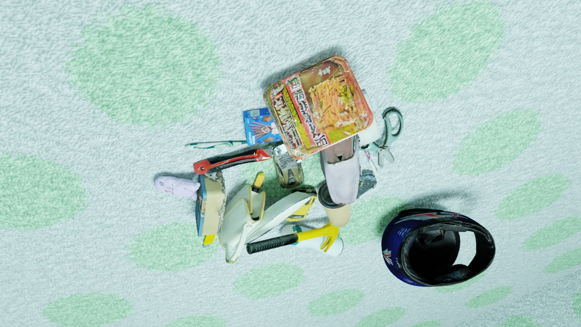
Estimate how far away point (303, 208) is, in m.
1.165
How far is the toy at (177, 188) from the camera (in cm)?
100.2
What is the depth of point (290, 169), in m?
1.023
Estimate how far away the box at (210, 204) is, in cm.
105.0
